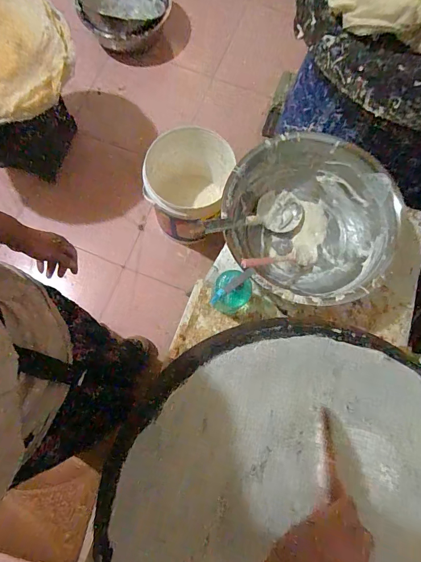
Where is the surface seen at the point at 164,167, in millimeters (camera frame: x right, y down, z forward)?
(-191, -462, 1445)

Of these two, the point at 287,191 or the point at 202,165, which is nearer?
the point at 287,191

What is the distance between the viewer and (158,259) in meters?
1.480

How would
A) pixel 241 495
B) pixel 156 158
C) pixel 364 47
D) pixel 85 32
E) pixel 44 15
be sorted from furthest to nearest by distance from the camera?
pixel 85 32, pixel 156 158, pixel 44 15, pixel 364 47, pixel 241 495

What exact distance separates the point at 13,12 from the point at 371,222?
1178mm

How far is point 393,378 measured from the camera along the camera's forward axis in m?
0.521

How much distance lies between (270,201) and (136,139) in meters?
0.910

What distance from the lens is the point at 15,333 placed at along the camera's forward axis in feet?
1.567

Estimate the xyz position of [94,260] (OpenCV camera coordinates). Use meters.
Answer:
(-0.473, -0.083, 1.415)

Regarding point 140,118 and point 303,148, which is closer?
point 303,148

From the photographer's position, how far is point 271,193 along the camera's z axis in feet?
3.049

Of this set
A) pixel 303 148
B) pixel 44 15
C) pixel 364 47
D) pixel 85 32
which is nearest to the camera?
pixel 364 47

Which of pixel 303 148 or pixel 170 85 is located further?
pixel 170 85

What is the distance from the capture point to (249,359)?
0.510 m

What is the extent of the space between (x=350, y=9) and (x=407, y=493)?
889 mm

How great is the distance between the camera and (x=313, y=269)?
2.894 feet

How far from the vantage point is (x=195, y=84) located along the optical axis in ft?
5.528

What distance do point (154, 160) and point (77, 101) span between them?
1.633 feet

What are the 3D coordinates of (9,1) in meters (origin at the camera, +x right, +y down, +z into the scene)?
(-0.589, -0.817, 1.029)

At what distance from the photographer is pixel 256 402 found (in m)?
0.496

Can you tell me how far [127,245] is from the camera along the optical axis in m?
1.478

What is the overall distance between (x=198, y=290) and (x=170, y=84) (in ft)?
4.378

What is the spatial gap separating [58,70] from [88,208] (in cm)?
53.9
